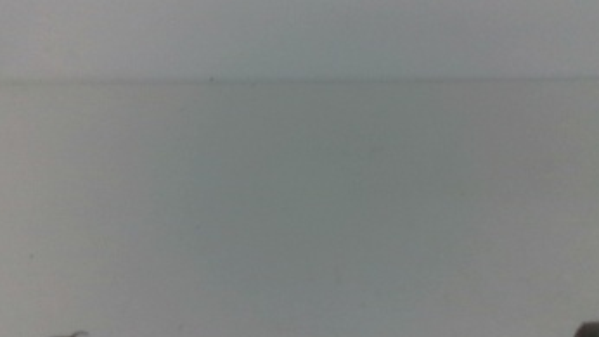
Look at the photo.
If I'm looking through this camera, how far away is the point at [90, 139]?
roughly 0.535 metres

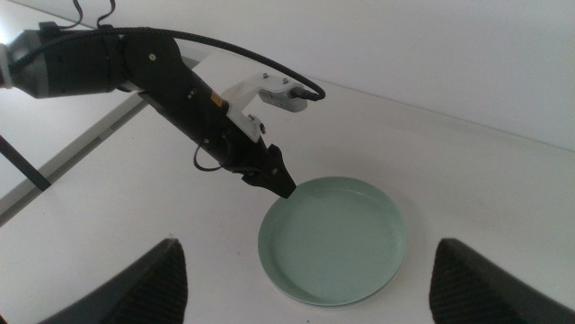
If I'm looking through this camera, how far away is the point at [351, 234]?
roughly 0.520 metres

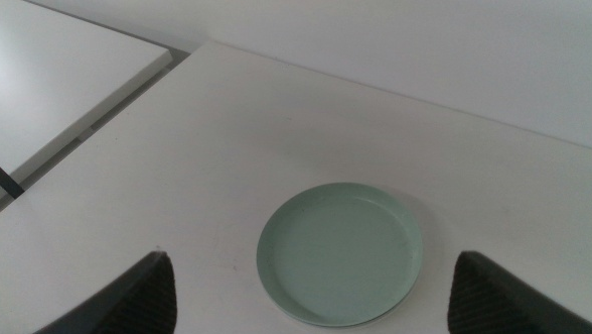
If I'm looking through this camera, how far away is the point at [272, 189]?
roughly 0.608 metres

